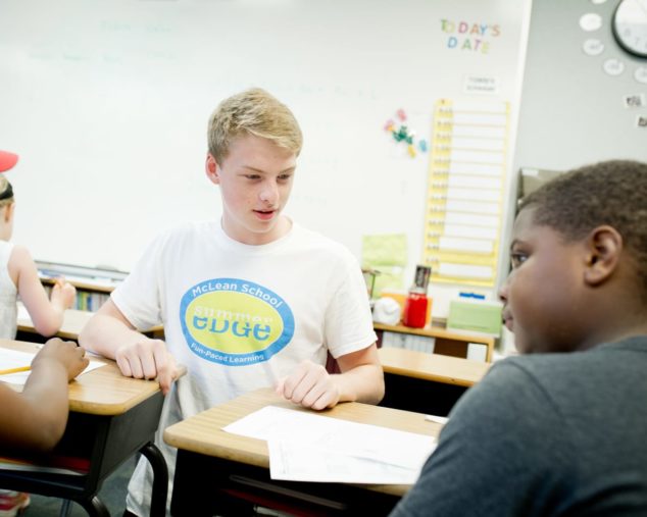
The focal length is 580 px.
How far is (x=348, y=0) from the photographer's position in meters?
3.51

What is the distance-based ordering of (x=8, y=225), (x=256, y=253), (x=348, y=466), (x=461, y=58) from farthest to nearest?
(x=461, y=58), (x=8, y=225), (x=256, y=253), (x=348, y=466)

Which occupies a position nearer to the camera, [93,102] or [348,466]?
[348,466]

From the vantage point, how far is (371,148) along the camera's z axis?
351 cm

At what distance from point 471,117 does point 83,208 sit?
2.52 metres

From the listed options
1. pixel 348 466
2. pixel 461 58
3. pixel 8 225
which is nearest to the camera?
pixel 348 466

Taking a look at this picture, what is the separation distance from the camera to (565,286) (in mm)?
618

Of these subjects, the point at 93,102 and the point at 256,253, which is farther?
the point at 93,102

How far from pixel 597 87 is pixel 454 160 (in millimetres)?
970

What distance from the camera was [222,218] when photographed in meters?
1.59

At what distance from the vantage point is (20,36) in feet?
12.7

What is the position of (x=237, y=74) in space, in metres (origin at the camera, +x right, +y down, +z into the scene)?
(-0.54, -1.15, 3.65)

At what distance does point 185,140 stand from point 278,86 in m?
0.68

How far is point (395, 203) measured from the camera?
3484 millimetres

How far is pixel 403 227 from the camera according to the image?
3.48m

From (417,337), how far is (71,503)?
179 cm

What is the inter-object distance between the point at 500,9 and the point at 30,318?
292cm

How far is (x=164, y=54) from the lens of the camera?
3721mm

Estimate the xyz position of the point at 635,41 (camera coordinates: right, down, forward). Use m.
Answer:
(1.81, -1.26, 3.38)

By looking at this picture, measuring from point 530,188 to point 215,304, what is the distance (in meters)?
2.46

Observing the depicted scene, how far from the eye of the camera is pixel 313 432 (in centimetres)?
96

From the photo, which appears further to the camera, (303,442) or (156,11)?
(156,11)

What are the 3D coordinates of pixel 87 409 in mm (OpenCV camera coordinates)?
(-413, 264, 1019)
